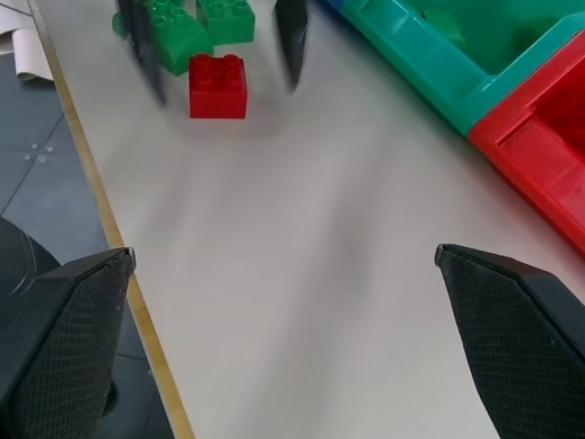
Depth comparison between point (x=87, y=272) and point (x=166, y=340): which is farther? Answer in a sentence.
My answer is point (x=166, y=340).

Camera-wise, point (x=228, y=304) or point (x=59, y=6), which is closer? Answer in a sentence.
Point (x=228, y=304) is in front.

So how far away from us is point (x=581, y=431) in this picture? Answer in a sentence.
It's about 2.4 in away.

